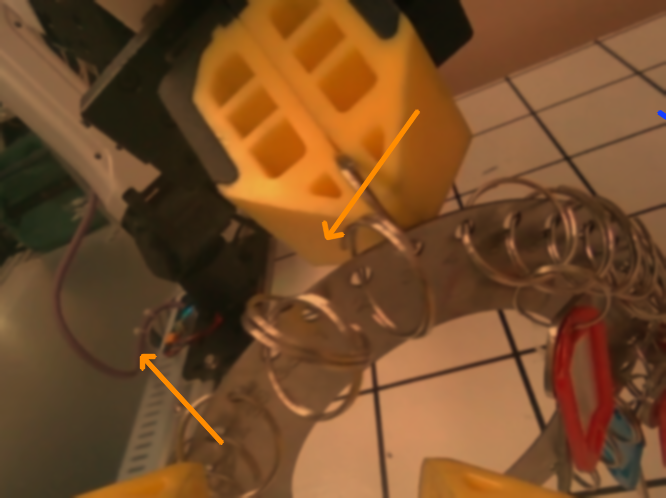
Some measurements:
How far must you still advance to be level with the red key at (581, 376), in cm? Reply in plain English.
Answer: About 2.5 centimeters.
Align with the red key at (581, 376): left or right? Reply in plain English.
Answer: That's right.
